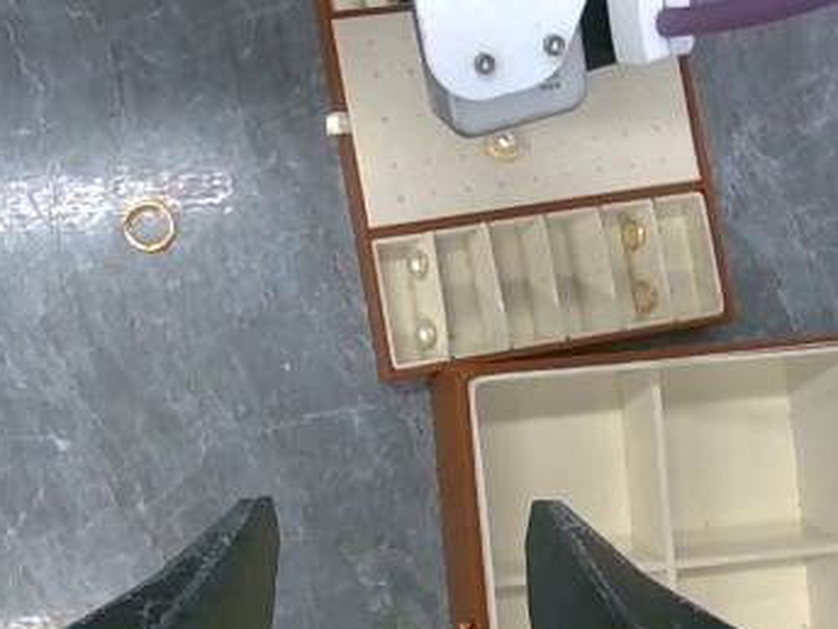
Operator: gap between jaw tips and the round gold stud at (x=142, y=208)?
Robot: 28.7 centimeters
